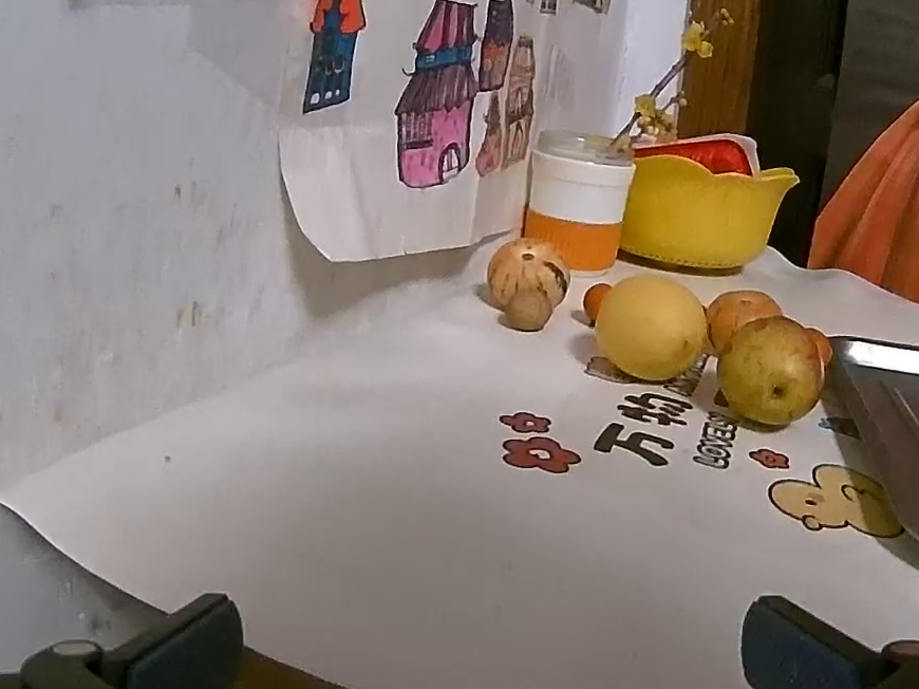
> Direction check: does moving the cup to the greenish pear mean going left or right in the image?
right
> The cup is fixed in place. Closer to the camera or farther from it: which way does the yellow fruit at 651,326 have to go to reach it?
farther
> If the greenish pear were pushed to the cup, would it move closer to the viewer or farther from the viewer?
farther
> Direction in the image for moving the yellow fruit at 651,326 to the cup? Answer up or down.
up
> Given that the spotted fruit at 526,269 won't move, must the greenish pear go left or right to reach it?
left
